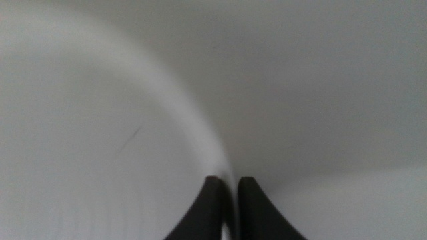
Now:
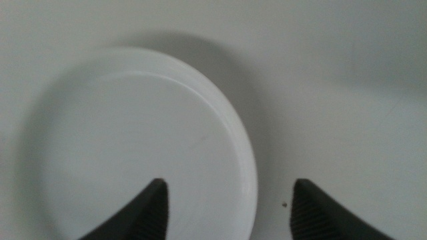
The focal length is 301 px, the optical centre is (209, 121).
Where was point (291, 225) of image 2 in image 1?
on the gripper
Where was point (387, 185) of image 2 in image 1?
out of view
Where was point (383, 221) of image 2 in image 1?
out of view
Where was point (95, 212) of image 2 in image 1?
out of view
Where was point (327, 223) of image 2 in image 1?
on the gripper
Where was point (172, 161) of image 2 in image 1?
out of view
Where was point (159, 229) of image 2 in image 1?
on the gripper
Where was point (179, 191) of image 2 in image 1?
out of view
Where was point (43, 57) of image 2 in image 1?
out of view
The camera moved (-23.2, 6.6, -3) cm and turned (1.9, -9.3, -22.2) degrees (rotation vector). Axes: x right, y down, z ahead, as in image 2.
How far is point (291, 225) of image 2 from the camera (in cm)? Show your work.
Match in image 1: it moves with the camera, so can't triangulate
Depth by eye ≈ 11.6 cm
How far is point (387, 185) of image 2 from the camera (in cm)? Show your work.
Match in image 1: out of view, so can't triangulate
Depth by eye ≈ 18.0 cm
